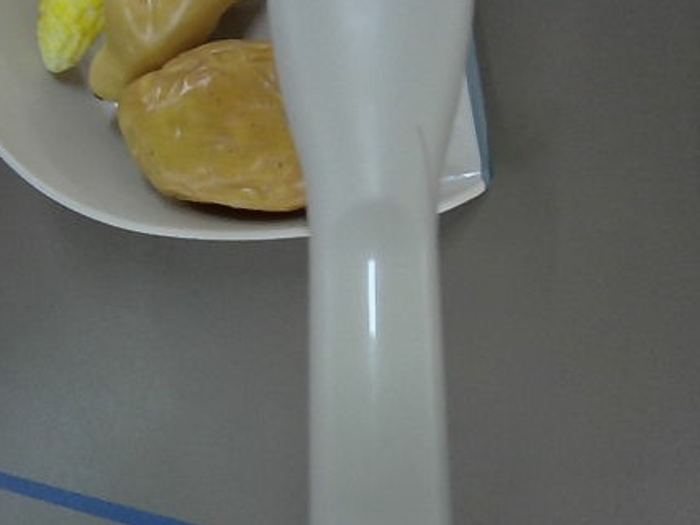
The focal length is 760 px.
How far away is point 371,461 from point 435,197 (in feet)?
0.154

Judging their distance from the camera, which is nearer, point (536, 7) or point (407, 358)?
point (407, 358)

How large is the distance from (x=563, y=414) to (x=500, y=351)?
0.029 m

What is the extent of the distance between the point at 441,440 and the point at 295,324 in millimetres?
175

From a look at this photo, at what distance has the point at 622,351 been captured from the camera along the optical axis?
25.6 centimetres

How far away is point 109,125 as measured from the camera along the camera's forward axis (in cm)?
28.0

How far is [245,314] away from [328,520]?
187 millimetres

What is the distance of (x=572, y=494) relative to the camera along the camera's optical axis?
0.904 feet

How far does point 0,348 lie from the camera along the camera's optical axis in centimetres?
37.0

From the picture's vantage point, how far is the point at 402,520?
12.5 centimetres

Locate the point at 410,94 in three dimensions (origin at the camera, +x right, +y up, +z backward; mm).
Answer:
(10, 29, -131)

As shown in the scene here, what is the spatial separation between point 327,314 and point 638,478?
0.180 metres

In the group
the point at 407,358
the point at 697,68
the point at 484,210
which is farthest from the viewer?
the point at 484,210

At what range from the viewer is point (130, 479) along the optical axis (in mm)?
357

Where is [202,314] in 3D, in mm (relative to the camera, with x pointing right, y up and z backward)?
(-62, -22, -318)

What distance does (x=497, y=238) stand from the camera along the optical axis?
26.1cm

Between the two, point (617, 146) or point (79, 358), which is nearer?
point (617, 146)

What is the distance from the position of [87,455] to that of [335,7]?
0.980ft

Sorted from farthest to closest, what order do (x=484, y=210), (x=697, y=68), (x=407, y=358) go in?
1. (x=484, y=210)
2. (x=697, y=68)
3. (x=407, y=358)

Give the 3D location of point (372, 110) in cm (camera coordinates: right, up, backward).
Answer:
(0.4, 2.6, -13.0)

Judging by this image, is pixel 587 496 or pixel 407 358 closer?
pixel 407 358

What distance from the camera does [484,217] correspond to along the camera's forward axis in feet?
0.856

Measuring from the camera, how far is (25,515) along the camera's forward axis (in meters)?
0.393
